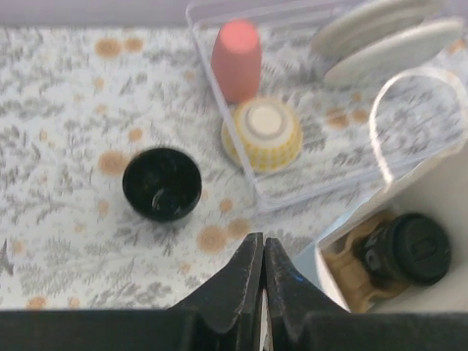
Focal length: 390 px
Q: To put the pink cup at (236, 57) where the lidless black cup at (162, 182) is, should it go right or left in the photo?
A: left
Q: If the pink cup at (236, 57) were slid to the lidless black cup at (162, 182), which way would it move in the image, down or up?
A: down
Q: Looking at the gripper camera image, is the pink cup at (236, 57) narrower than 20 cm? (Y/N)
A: Y
